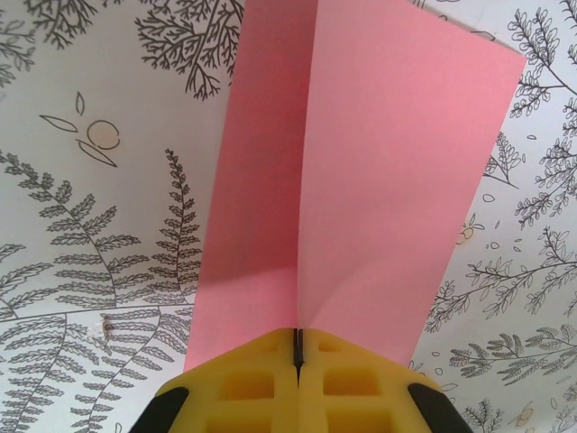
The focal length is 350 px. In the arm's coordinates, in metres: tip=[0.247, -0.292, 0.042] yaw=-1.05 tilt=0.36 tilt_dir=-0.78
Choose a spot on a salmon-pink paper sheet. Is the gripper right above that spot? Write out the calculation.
Salmon-pink paper sheet: at (401, 115)
Where the gripper would land: (270, 296)
Offset right in the picture ≈ 0.046 m
Offset up in the picture ≈ 0.056 m
Picture right, in the arm's axes = (cos(yaw), sin(yaw)) = (cos(-1.05), sin(-1.05)) = (0.498, -0.867)
Picture up, in the arm's axes = (-sin(yaw), cos(yaw)) = (0.867, 0.498)
Move = offset right · picture right + offset up · picture up = 0.046 · (0.498, -0.867) + 0.056 · (0.867, 0.498) = (0.071, -0.012) m
Target = tip + move = (0.247, -0.292) + (0.071, -0.012) = (0.318, -0.304) m
Distance to move = √(0.071² + (-0.012)²) = 0.072 m
Lined up (within 0.02 m)? 0.072 ≥ 0.02, so no
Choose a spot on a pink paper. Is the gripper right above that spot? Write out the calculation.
Pink paper: at (411, 92)
Where the gripper would land: (270, 296)
Offset right in the picture ≈ 0.048 m
Offset up in the picture ≈ 0.062 m
Picture right, in the arm's axes = (cos(yaw), sin(yaw)) = (cos(-1.05), sin(-1.05)) = (0.498, -0.867)
Picture up, in the arm's axes = (-sin(yaw), cos(yaw)) = (0.867, 0.498)
Move = offset right · picture right + offset up · picture up = 0.048 · (0.498, -0.867) + 0.062 · (0.867, 0.498) = (0.078, -0.011) m
Target = tip + move = (0.247, -0.292) + (0.078, -0.011) = (0.325, -0.303) m
Distance to move = √(0.078² + (-0.011)²) = 0.079 m
Lined up (within 0.02 m)? 0.079 ≥ 0.02, so no
